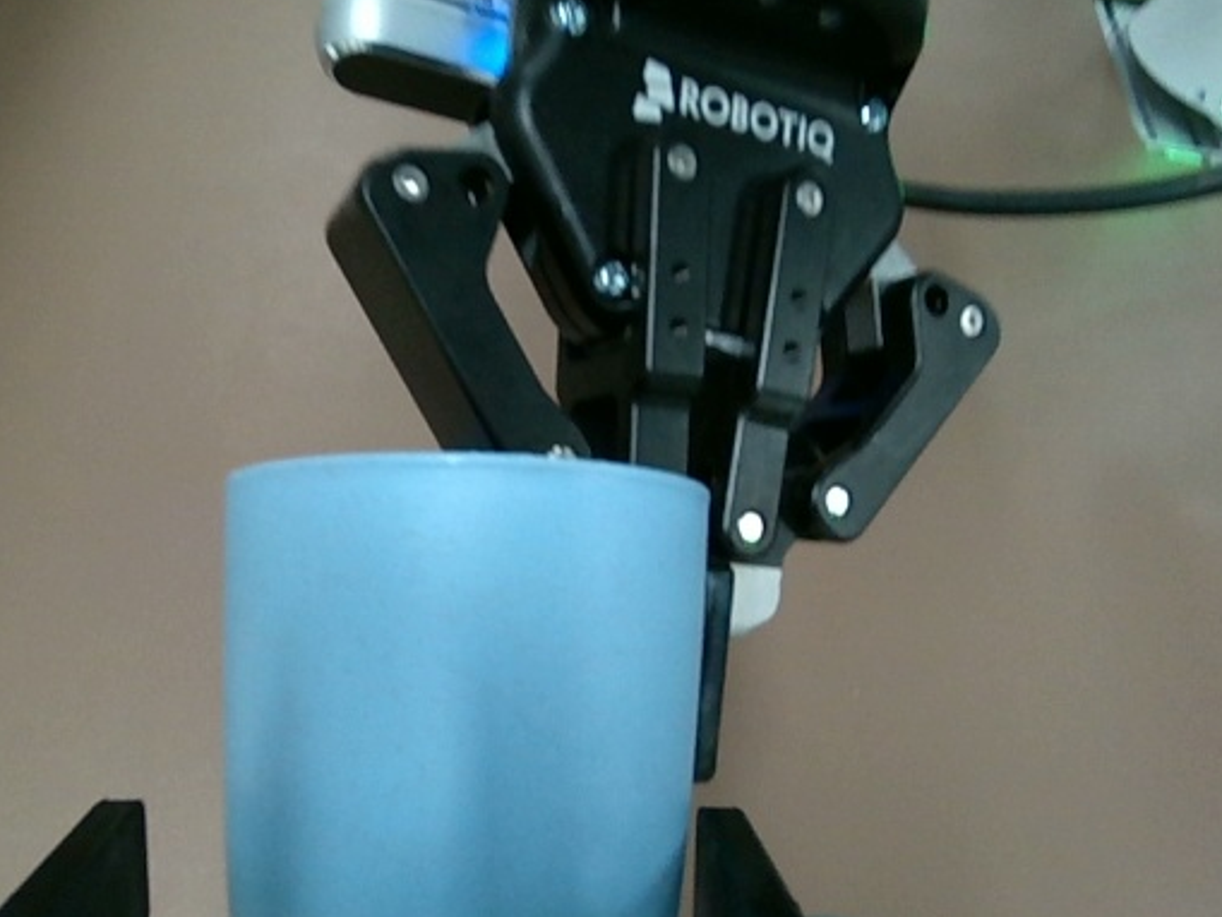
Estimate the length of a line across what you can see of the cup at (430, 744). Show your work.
Actual span ≈ 6.3 cm
Endpoints: (226, 744), (692, 744)
Span in pixels = 692 - 226 = 466 px
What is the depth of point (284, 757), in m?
0.116
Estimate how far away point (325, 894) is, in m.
0.112
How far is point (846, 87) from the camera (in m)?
0.175
